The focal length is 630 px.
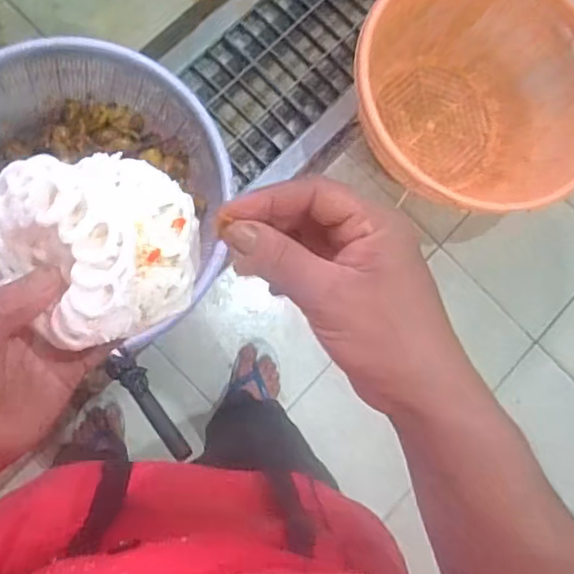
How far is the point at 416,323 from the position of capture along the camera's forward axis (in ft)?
0.974

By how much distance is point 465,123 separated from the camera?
147.1 cm

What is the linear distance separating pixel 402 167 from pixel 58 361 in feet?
3.086

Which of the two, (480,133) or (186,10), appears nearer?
(186,10)

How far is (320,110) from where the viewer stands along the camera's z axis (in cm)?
146.8

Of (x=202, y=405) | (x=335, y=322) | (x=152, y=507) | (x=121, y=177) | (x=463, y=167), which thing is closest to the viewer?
(x=335, y=322)

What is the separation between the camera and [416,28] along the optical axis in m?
1.402

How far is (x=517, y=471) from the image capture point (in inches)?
12.25

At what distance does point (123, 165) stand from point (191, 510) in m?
0.253

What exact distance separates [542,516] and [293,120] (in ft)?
4.086

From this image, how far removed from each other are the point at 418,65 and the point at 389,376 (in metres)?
1.308

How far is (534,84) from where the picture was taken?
1.448m

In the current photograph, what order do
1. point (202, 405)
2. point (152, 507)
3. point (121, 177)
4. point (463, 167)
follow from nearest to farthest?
point (121, 177)
point (152, 507)
point (202, 405)
point (463, 167)

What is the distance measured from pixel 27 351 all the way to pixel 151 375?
0.924 m

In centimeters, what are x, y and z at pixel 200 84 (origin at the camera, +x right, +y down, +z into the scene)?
(-20.0, -46.8, 141.0)

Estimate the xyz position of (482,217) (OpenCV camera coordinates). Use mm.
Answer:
(420, -154, 1418)

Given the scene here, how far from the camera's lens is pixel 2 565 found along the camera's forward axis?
1.412 ft

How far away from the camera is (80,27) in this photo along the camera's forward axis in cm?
131.0

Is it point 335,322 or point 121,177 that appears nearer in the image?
point 335,322

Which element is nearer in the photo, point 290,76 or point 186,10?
point 186,10

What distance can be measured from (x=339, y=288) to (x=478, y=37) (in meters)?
1.318

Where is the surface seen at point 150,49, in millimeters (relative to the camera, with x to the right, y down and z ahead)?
(-299, -523, 1327)

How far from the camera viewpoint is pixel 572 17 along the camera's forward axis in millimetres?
1366
